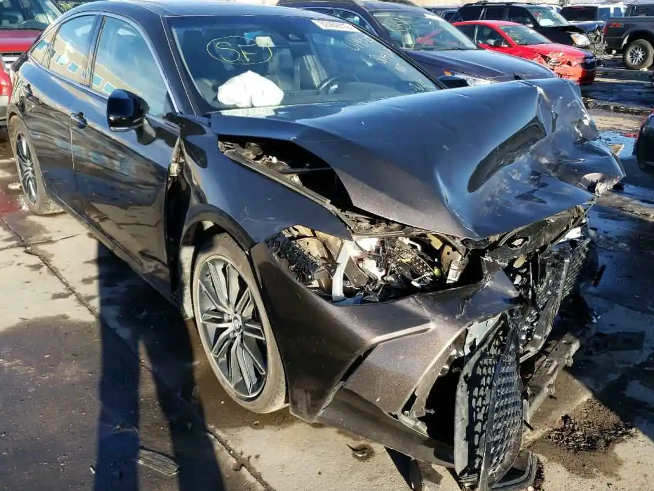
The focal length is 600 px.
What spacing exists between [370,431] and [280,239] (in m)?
0.80

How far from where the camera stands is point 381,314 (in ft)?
6.77

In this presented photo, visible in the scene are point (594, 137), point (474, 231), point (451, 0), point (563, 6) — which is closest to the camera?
point (474, 231)

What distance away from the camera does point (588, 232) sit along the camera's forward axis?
3.12 m

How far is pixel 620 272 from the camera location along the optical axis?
14.0 feet

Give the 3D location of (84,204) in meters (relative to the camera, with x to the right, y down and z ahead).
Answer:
(-1.60, -0.27, 3.95)

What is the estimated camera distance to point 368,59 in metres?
3.82

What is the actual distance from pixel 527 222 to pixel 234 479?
60.7 inches

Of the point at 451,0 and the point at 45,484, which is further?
the point at 451,0

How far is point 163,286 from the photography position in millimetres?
3225

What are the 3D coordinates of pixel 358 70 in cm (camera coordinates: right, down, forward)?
(19, -106, 367)

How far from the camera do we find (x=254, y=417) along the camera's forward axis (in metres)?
2.81

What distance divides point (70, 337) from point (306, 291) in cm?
193

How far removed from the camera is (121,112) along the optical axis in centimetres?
292

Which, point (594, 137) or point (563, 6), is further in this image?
point (563, 6)

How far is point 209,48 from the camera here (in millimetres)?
3257

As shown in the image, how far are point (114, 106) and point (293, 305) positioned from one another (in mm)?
1467

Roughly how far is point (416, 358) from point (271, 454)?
3.01 feet

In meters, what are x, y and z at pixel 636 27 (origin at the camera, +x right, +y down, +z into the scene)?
(8.31, -5.86, 16.25)

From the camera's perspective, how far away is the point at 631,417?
9.27ft

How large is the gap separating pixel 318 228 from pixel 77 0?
12.8 meters

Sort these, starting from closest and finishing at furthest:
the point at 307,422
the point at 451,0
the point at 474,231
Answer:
the point at 474,231, the point at 307,422, the point at 451,0

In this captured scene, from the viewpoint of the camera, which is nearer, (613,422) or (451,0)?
(613,422)
